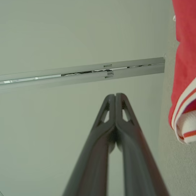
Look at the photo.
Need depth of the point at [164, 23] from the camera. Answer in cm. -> roughly 64.2 centimeters
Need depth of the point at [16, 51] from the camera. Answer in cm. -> roughly 69.1 centimeters
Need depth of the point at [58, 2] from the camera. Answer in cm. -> roughly 59.3 centimeters
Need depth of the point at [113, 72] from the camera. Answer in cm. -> roughly 74.9 centimeters
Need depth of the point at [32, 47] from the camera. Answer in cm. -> roughly 68.4 centimeters
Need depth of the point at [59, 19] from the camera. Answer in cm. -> roughly 62.5 centimeters
